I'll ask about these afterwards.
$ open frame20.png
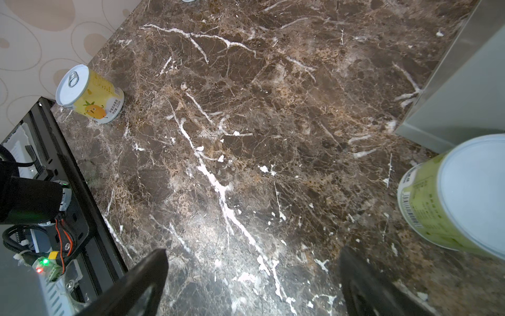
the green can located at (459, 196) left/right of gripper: right
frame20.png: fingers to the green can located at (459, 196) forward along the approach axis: 1.2 inches
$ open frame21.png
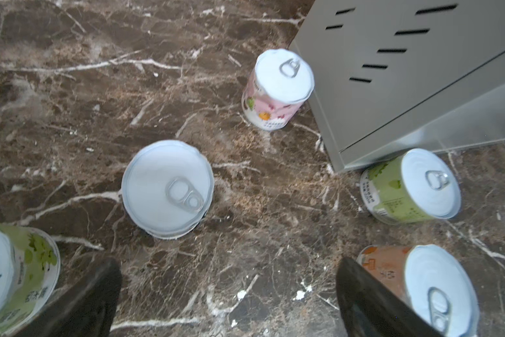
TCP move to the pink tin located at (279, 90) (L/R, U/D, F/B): right 2.4 inches, up 1.2 inches, forward 7.3 inches
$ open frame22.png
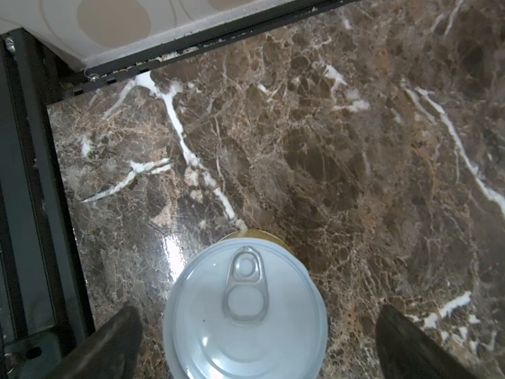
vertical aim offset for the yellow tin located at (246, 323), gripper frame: down 0.6 inches
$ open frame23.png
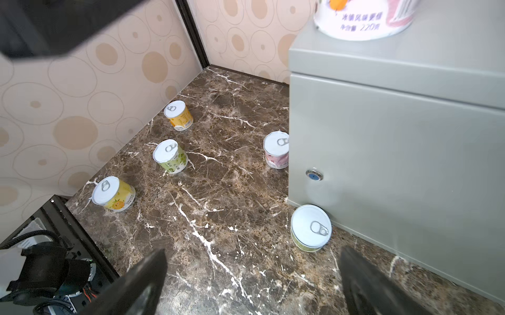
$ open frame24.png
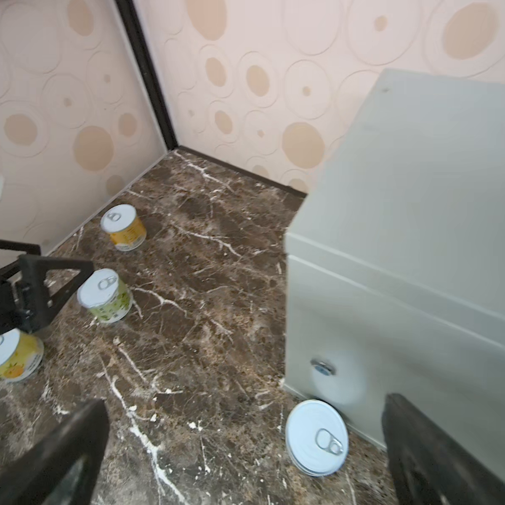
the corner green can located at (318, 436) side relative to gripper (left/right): right
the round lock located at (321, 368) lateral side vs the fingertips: right
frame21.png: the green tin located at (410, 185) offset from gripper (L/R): right 7.9 inches
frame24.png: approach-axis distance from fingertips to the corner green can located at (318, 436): 6.0 inches
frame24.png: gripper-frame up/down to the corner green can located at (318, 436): down 10.4 inches
